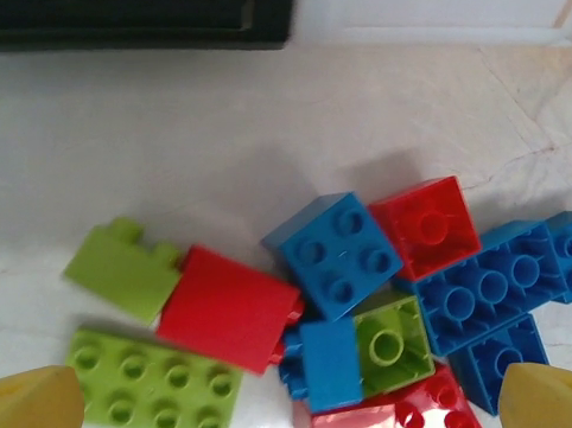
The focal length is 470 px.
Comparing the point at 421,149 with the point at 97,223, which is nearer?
the point at 97,223

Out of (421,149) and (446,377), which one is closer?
(446,377)

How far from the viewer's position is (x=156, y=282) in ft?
0.485

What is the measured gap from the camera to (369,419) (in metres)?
0.164

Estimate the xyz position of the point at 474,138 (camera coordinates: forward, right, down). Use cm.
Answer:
(20.7, 8.4, -3.4)

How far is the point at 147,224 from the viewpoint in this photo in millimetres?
177

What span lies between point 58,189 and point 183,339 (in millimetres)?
74

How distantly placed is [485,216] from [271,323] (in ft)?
0.374

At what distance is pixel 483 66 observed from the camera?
20.9 centimetres

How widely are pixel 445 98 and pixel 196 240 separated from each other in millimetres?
124

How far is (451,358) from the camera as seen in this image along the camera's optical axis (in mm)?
196

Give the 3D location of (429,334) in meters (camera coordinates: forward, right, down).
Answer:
(0.178, 0.055, 0.046)

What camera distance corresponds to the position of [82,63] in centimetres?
17.3

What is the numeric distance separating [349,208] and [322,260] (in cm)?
2.0

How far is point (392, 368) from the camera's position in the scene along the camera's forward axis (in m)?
0.179

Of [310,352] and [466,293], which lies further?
[466,293]

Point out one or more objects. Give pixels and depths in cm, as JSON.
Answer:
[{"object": "red brick", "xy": [228, 307], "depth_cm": 15.2}, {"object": "green plate", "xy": [157, 384], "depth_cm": 16.8}, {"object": "blue brick", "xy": [335, 250], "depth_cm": 15.3}]

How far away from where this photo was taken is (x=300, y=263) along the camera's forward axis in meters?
0.150
